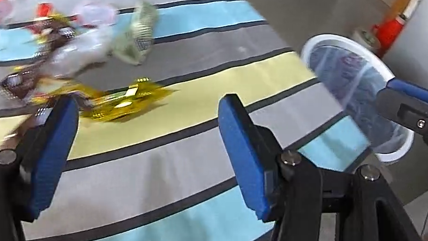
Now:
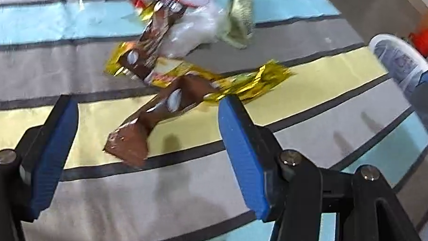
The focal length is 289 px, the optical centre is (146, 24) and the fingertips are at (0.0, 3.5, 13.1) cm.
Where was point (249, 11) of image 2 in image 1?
[147, 27]
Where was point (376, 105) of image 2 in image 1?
[295, 113]
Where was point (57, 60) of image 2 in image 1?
out of view
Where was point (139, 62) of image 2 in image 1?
[21, 84]
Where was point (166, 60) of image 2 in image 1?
[52, 81]
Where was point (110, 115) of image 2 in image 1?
[1, 130]
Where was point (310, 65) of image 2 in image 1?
[210, 77]
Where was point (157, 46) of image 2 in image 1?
[38, 69]
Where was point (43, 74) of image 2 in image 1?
out of view
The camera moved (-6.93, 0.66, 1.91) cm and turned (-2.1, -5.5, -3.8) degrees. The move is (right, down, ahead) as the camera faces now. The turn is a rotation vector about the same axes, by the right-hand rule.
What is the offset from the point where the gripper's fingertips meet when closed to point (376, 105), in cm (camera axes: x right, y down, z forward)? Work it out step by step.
In image 1: (295, 113)
Lens distortion: too large to triangulate
Depth by eye: about 20.8 cm
Right of the camera: about 22.6 cm
Down from the camera: about 7.9 cm
Offset = (right, down, depth) - fingertips = (22.6, 7.9, 20.8) - (0.0, 3.5, 13.1) = (22.6, 4.4, 7.7) cm
Between the fingers? no
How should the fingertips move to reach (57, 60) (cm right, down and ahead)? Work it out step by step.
In image 1: out of view, so can't triangulate
Depth by eye: about 20.3 cm
Right of the camera: about -6.5 cm
Down from the camera: about 2.6 cm
Offset = (right, down, depth) - fingertips = (-6.5, 2.6, 20.3) - (0.0, 3.5, 13.1) = (-6.5, -0.9, 7.2) cm
Between the fingers? no
